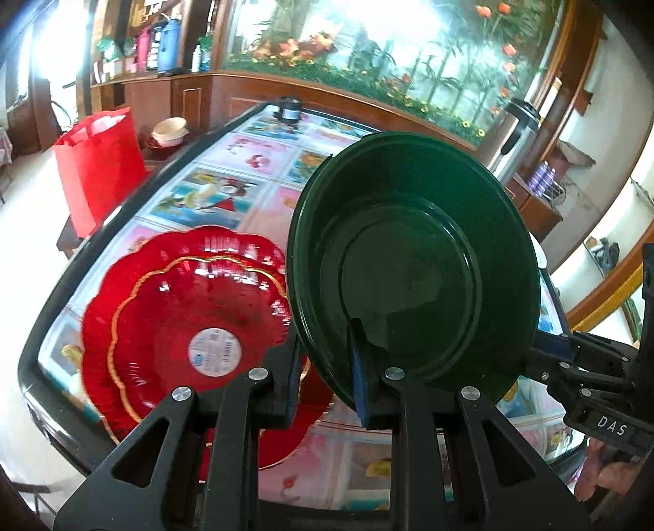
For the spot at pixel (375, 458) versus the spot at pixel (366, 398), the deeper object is the spot at pixel (375, 458).
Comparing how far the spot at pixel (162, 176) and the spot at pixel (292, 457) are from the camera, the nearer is the spot at pixel (292, 457).
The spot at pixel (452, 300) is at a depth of 0.167 metres.
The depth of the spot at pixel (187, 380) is 0.161 metres.
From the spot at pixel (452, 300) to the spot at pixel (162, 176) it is 0.398 metres.
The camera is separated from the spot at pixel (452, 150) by 0.139 metres.
